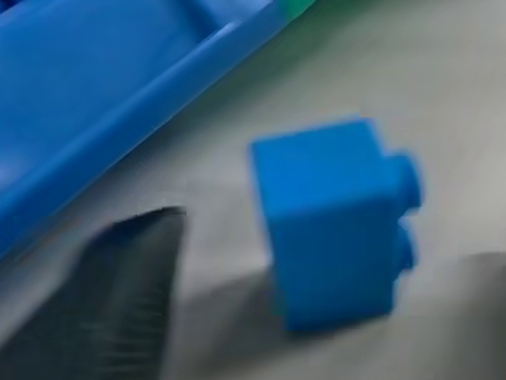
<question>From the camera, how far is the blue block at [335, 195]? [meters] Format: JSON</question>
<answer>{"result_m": 0.088}</answer>
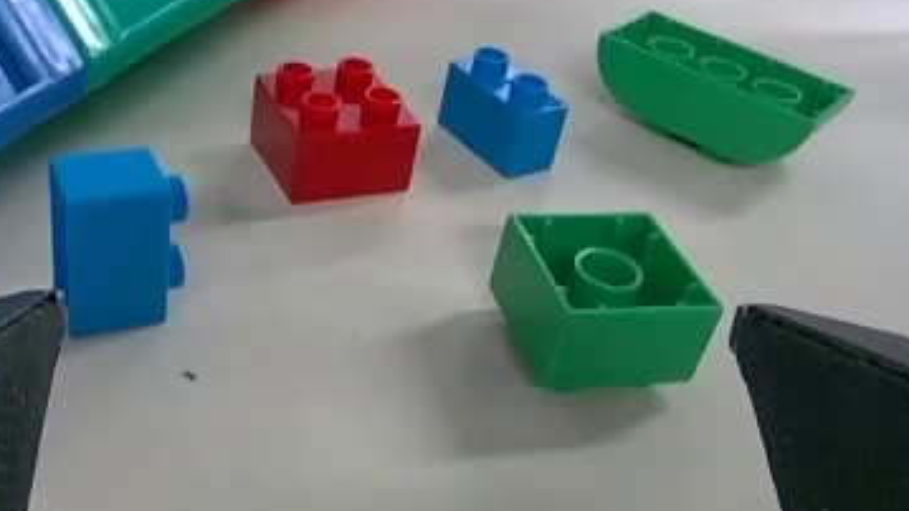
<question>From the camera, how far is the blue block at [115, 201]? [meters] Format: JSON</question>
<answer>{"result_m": 0.181}</answer>
